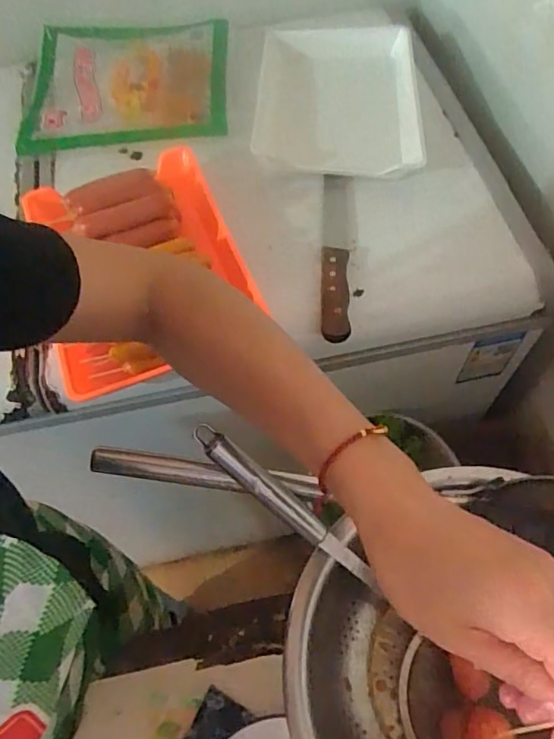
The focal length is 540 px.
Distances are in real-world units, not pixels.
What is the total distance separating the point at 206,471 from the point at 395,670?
0.214 m

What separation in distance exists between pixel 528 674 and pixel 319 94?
2.996 ft

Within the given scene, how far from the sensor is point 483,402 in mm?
793

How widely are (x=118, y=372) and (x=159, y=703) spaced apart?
0.297m

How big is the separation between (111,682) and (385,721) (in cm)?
23.8

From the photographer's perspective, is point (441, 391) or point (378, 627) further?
point (441, 391)

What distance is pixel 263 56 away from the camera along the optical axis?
88.6cm

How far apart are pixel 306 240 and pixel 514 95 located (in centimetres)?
85.3

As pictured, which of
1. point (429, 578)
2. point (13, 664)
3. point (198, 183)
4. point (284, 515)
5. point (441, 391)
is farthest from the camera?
point (441, 391)

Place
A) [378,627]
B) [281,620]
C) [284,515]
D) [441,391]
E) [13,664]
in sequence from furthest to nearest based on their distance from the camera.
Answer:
1. [441,391]
2. [281,620]
3. [378,627]
4. [284,515]
5. [13,664]

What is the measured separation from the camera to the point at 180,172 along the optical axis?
2.213ft

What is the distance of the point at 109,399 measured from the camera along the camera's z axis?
0.604 meters

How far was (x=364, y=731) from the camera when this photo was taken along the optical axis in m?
0.389

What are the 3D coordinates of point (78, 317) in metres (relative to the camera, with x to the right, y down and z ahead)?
(-0.118, -0.031, 0.325)

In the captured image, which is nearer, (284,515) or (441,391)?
(284,515)

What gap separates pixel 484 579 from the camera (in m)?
0.231

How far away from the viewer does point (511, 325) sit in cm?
62.1

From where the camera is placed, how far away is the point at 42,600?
274 mm

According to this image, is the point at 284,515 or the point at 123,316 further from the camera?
the point at 284,515

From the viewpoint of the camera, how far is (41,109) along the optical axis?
792 mm

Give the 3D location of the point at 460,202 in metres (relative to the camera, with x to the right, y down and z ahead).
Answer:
(0.221, -0.202, 0.658)

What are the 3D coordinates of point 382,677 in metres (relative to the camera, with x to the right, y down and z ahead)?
(0.080, 0.234, 0.413)

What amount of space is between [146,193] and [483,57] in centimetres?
86.5
